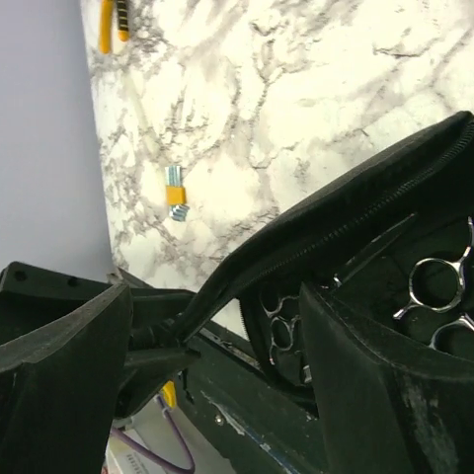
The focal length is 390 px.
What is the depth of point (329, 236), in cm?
15.6
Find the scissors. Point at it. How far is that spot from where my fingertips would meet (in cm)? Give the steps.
Where the fingertips would meet: pixel (214, 290), depth ~ 14.9 cm
Scissors: pixel (457, 267), depth ~ 16.1 cm
Ahead = object depth - fingertip depth = 16.1 - 14.9 = 1.2 cm
Right of the fingertips ~ 10.1 cm
Down from the fingertips ~ -0.8 cm
Straight-line distance = sqrt(ahead**2 + right**2 + down**2) = sqrt(1.2**2 + 10.1**2 + (-0.8)**2) = 10.2 cm
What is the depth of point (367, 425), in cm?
7.4
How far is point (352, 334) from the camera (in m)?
0.09
